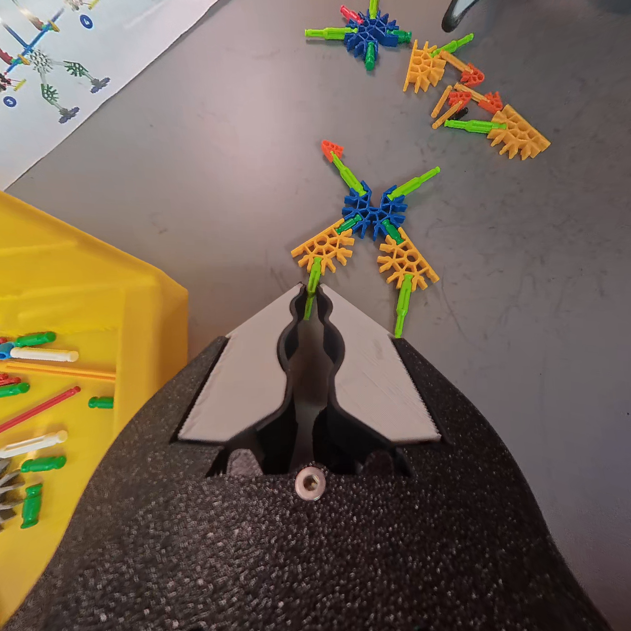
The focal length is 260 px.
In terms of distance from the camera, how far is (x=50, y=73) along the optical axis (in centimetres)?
18.5

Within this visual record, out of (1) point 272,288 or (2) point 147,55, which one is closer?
(1) point 272,288

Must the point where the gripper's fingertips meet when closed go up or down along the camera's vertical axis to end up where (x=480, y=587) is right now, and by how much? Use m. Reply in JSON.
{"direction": "down", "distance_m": 0.056}

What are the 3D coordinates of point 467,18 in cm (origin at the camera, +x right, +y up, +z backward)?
(11.1, 21.6, -19.3)

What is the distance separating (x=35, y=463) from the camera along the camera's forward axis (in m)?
0.131

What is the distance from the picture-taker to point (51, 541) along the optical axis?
129 mm

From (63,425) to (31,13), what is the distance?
10.32 inches

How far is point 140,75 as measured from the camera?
0.190 m

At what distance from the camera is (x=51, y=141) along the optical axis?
180 millimetres

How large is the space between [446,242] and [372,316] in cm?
6.5

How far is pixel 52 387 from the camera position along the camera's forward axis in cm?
14.4

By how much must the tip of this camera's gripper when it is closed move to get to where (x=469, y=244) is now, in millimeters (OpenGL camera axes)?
(92, 28, -6)

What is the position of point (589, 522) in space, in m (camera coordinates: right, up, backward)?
(0.132, -0.100, -0.128)

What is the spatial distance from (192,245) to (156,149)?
77mm

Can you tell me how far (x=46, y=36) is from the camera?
180 millimetres

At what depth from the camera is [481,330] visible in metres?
0.148

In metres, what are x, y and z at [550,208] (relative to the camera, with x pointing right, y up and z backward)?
(0.144, 0.066, -0.162)

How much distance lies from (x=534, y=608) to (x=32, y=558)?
0.205m

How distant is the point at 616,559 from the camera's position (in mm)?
124

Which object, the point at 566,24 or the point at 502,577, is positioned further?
the point at 566,24

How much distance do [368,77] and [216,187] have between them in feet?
0.434

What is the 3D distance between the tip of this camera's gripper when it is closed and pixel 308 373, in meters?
0.047

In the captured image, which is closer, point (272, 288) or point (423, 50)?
point (272, 288)

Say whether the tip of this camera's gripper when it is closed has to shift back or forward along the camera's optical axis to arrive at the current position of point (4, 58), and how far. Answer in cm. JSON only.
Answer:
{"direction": "forward", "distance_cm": 2.2}

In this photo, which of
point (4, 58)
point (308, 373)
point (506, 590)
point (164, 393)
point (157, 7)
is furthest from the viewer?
point (157, 7)

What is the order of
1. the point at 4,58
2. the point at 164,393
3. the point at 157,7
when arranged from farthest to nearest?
the point at 157,7, the point at 4,58, the point at 164,393

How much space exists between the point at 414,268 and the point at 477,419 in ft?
0.323
